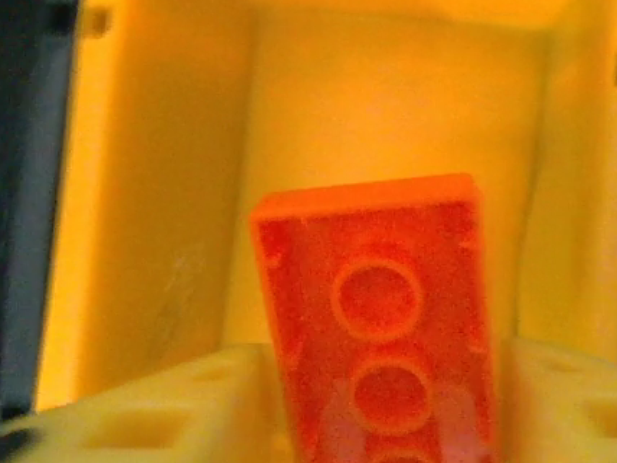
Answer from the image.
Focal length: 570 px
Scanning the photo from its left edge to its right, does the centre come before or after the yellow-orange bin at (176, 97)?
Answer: after
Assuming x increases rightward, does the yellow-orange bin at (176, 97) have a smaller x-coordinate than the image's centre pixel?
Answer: yes
